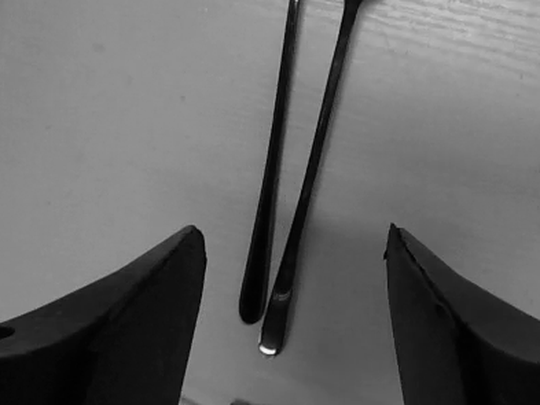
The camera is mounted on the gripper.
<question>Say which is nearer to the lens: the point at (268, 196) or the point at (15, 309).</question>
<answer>The point at (268, 196).</answer>
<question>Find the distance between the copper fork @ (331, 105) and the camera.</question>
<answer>8.1 inches.</answer>
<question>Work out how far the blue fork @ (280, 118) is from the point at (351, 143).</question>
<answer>1.2 inches.</answer>
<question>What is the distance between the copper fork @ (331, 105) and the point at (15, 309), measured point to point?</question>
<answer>7.3 inches.</answer>
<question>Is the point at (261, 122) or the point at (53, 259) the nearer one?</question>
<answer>The point at (261, 122).</answer>
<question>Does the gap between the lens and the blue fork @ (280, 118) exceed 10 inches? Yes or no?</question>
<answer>No.</answer>
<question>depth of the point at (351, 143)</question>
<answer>8.2 inches.</answer>
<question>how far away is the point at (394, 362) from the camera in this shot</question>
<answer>9.0 inches.</answer>
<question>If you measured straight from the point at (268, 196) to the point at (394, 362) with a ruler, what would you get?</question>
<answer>3.5 inches.</answer>
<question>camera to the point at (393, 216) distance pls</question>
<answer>8.3 inches.</answer>
